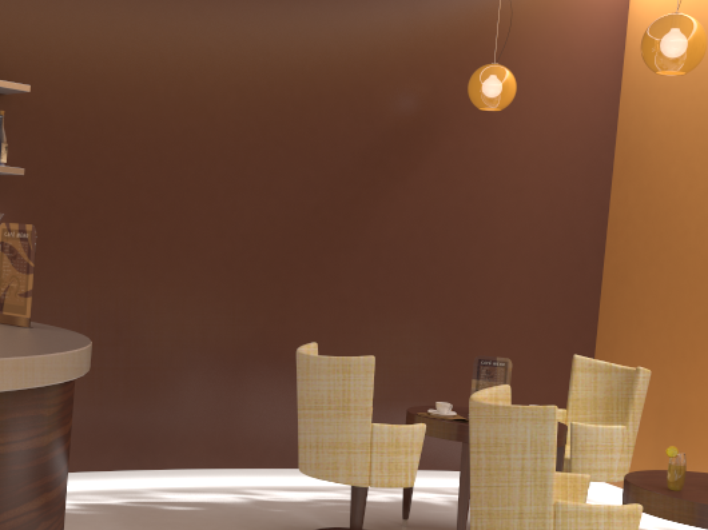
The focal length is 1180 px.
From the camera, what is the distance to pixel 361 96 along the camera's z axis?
7826mm

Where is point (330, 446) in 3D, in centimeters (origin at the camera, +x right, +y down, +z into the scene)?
(-12, 92, 599)

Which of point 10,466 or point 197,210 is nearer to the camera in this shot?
point 10,466

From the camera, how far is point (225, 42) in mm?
7314

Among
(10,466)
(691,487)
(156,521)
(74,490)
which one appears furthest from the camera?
(74,490)

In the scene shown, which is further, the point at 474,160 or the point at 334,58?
the point at 474,160

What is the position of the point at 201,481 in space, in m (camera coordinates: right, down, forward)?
(-0.97, 1.38, 7.47)

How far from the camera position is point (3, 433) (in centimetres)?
349

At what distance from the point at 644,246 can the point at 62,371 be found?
5352 millimetres

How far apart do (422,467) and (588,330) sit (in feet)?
5.16

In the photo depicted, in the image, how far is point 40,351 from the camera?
3.68m

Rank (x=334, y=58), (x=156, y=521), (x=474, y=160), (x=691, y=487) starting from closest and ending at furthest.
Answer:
(x=691, y=487), (x=156, y=521), (x=334, y=58), (x=474, y=160)

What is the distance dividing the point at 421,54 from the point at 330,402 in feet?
9.75

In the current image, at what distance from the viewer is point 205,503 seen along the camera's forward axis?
6.81 m

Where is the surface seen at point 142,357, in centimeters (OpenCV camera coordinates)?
(-128, 56, 708)

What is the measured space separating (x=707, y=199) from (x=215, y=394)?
329 centimetres

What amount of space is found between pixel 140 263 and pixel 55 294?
59 cm

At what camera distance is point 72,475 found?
22.8 feet

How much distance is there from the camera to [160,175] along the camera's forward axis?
7104 millimetres

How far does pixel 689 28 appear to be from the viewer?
581 cm

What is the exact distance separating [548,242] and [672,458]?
380cm

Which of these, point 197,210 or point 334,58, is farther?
point 334,58

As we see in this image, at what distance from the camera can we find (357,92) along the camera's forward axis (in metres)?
7.81
